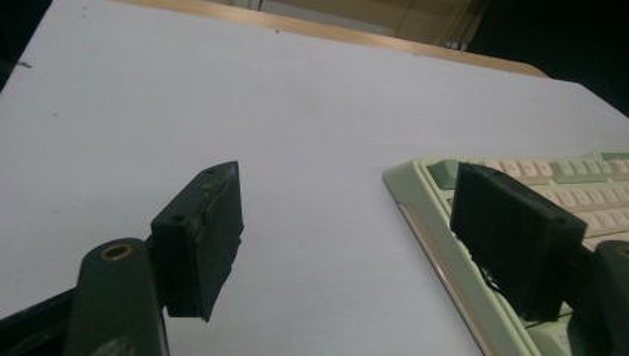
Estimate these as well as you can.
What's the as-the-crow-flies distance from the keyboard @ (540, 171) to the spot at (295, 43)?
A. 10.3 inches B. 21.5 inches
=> A
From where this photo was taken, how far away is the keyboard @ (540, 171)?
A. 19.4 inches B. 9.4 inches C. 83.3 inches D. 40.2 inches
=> B
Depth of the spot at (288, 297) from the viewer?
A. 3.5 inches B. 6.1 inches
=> B
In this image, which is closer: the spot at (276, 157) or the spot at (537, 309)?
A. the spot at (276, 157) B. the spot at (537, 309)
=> B
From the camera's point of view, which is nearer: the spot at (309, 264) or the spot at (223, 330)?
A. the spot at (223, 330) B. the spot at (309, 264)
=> A
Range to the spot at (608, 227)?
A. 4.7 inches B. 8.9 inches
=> B
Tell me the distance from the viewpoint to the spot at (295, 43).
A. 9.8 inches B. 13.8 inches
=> B
